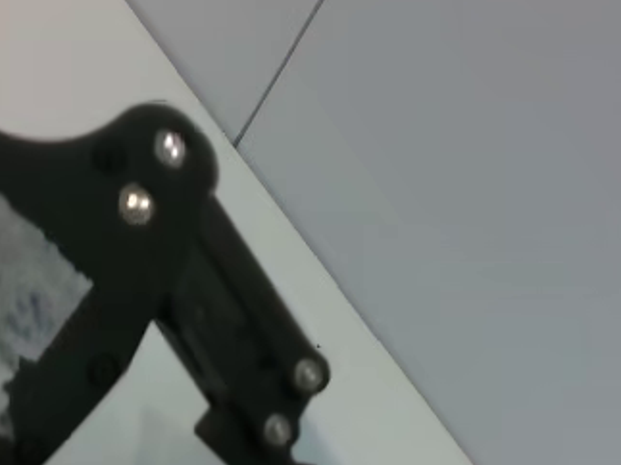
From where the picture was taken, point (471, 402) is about 52.9cm away.
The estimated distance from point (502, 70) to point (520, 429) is 15.3cm.
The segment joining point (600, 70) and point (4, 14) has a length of 30.2cm.
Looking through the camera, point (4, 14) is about 59.3cm away.
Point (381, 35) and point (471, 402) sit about 16.9cm from each other.
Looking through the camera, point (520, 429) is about 51.1cm away.
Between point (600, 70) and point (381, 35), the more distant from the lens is point (381, 35).
